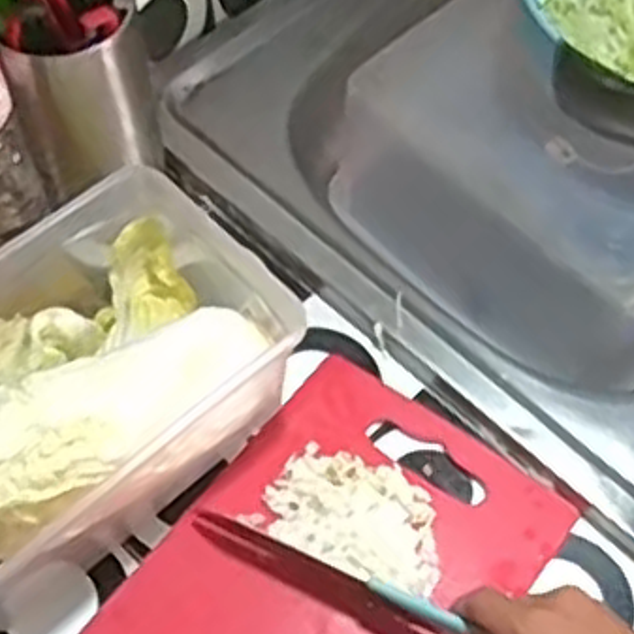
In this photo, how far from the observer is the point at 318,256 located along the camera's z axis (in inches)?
28.52

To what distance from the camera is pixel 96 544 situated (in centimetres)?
63.1

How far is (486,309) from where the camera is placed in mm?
794

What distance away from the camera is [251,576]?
608mm

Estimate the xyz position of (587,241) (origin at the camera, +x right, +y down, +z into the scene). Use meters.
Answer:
(0.171, -0.047, 0.703)

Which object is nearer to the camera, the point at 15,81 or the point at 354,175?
the point at 15,81

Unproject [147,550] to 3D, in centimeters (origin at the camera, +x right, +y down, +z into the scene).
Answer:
(-9.6, 13.3, 63.4)

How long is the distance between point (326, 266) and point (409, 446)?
0.133 metres

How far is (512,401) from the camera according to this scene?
2.144ft

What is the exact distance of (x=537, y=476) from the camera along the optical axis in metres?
0.644

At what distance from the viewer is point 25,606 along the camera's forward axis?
1.949ft

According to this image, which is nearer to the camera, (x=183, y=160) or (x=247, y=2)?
(x=183, y=160)

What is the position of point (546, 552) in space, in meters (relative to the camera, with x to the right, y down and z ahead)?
(0.131, 0.134, 0.625)

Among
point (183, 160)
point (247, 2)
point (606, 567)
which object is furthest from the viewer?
point (247, 2)

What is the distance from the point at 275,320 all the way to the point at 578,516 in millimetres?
206

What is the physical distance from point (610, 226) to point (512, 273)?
0.075 metres

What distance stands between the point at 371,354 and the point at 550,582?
179 mm

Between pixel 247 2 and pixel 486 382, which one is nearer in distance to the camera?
pixel 486 382

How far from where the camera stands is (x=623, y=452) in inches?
25.79

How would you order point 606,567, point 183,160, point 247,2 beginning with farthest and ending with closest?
point 247,2 → point 183,160 → point 606,567

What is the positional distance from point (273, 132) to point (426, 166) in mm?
120

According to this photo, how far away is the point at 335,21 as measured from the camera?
2.841 ft

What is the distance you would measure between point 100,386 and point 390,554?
0.183 metres
